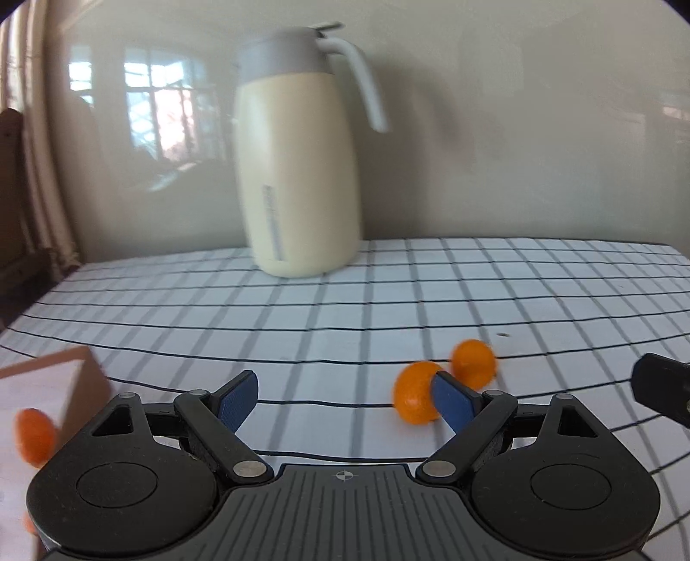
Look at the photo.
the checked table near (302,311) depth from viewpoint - 29.4cm.
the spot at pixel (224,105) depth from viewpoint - 38.7cm.
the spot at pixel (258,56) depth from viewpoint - 24.5cm.
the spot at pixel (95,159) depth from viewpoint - 43.3cm.
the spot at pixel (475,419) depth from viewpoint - 8.0cm.
